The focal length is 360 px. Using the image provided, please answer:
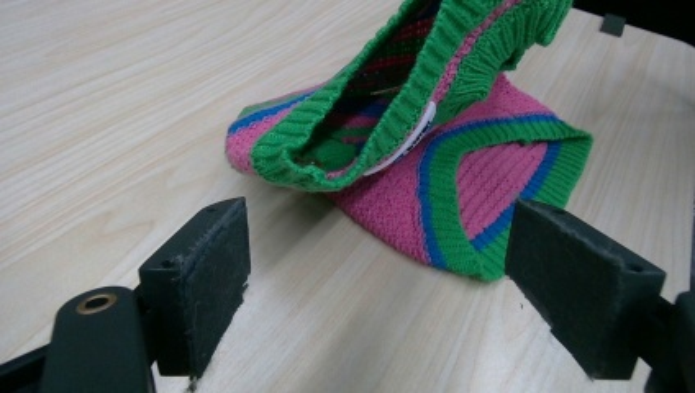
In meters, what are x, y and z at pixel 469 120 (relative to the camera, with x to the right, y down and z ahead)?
(0.078, -0.049, 0.226)

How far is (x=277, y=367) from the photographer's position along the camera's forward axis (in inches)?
5.57

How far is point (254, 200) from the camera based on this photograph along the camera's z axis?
192 millimetres

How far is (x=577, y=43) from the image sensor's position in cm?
33.6

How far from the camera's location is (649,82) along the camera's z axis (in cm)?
30.0

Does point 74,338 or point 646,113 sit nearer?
point 74,338

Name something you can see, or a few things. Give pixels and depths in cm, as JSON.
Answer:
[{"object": "hat", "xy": [492, 172], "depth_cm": 20.8}]

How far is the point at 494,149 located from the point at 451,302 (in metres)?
0.103

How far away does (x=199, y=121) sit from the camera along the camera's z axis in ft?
0.750

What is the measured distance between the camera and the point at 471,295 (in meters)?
0.167

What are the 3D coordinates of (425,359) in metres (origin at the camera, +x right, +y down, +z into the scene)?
(0.032, 0.068, 0.147)

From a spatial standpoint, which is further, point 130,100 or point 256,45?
point 256,45

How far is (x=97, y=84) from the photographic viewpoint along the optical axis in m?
0.246

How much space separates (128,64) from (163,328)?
26.2cm

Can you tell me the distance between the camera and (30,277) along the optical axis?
0.157 m

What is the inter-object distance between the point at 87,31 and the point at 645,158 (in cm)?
42.8

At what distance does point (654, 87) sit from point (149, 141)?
390mm
